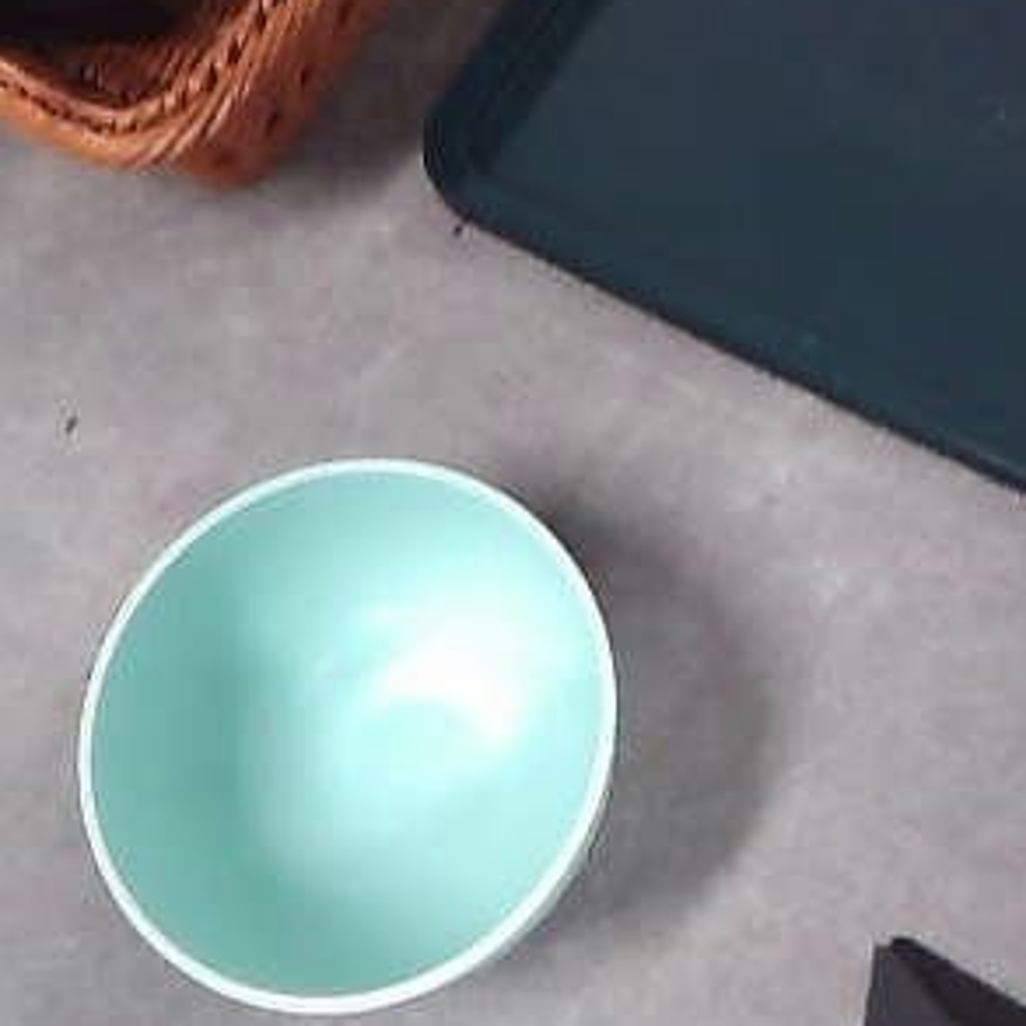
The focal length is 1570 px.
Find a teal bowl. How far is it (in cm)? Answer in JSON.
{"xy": [344, 761], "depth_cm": 38.4}
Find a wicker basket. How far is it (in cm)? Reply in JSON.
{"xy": [211, 99], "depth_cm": 39.2}
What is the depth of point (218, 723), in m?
0.38
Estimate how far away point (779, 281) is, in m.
0.39
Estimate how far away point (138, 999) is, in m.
0.39
